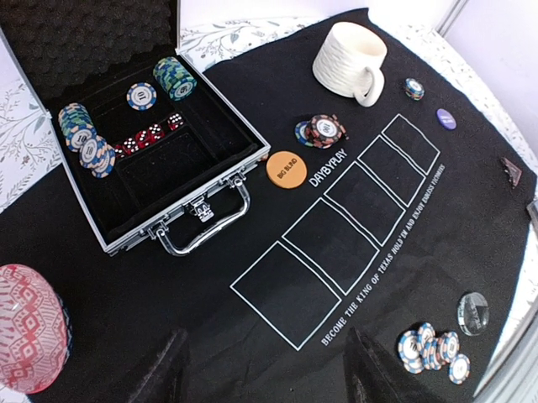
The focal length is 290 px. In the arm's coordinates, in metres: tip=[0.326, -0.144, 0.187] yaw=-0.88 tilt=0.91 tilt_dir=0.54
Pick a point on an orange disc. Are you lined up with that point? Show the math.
Orange disc: at (287, 167)
Going straight down, the gripper lands at: (232, 332)
Offset right in the image: about 0.057 m
Offset up in the image: about 0.187 m
Image right, in the arm's axes = (cos(yaw), sin(yaw)) = (cos(-0.88), sin(-0.88)) = (0.637, -0.771)
Image up, in the arm's axes = (-sin(yaw), cos(yaw)) = (0.771, 0.637)
Move = offset right * image right + offset up * image up = 0.057 * (0.637, -0.771) + 0.187 * (0.771, 0.637) = (0.180, 0.075) m
New position = tip + move = (0.326, -0.144) + (0.180, 0.075) = (0.506, -0.069) m
Distance to move = sqrt(0.180^2 + 0.075^2) = 0.195 m
Lined up (within 0.02 m)? 0.195 >= 0.02, so no
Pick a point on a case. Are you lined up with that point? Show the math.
Case: at (97, 48)
Going straight down, the gripper lands at: (232, 332)
Offset right in the image: about -0.188 m
Offset up in the image: about 0.287 m
Image right, in the arm's axes = (cos(yaw), sin(yaw)) = (cos(-0.88), sin(-0.88)) = (0.637, -0.771)
Image up, in the arm's axes = (-sin(yaw), cos(yaw)) = (0.771, 0.637)
Move = offset right * image right + offset up * image up = -0.188 * (0.637, -0.771) + 0.287 * (0.771, 0.637) = (0.102, 0.328) m
New position = tip + move = (0.326, -0.144) + (0.102, 0.328) = (0.428, 0.184) m
Distance to move = sqrt(0.102^2 + 0.328^2) = 0.343 m
Lined up (within 0.02 m)? 0.343 >= 0.02, so no
